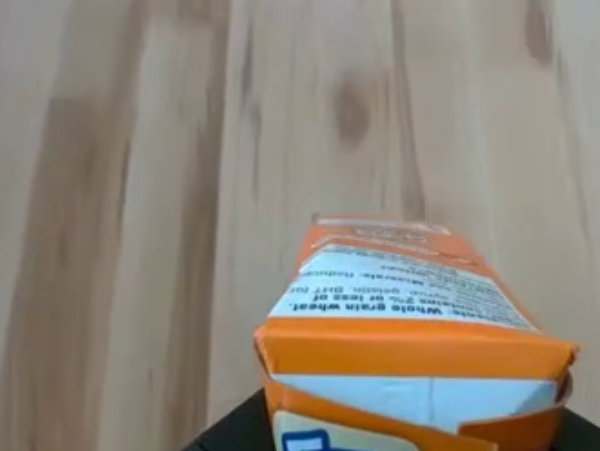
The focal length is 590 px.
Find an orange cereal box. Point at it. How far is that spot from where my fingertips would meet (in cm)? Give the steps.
Where the fingertips would meet: pixel (398, 397), depth ~ 11.0 cm
Orange cereal box: pixel (415, 368), depth ~ 6.9 cm
Ahead = object depth - fingertip depth = 6.9 - 11.0 = -4.1 cm
Right of the fingertips ~ -0.2 cm
Down from the fingertips ~ -1.0 cm
Total distance = sqrt(ahead**2 + right**2 + down**2) = sqrt((-4.1)**2 + (-0.2)**2 + (-1.0)**2) = 4.2 cm
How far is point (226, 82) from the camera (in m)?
0.306
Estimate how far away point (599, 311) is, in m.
0.274
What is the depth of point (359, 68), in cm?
31.3
